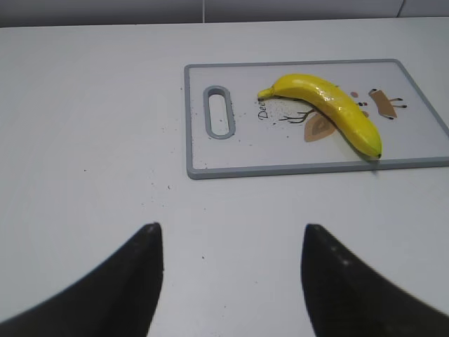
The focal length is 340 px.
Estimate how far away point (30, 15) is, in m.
0.633
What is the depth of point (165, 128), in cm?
46.6
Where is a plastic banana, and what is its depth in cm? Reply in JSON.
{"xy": [328, 111], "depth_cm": 47.2}
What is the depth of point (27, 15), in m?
0.632
